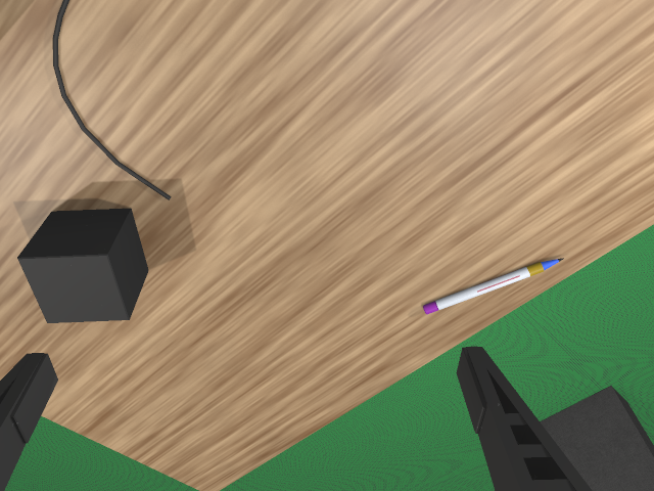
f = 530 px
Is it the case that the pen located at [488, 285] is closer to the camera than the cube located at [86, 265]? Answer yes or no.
no
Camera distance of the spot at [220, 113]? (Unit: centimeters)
36.6 centimeters
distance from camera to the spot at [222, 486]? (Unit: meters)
0.637 meters
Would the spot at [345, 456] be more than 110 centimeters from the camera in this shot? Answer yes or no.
yes
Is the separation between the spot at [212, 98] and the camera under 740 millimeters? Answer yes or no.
yes
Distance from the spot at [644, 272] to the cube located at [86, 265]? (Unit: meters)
1.796 meters
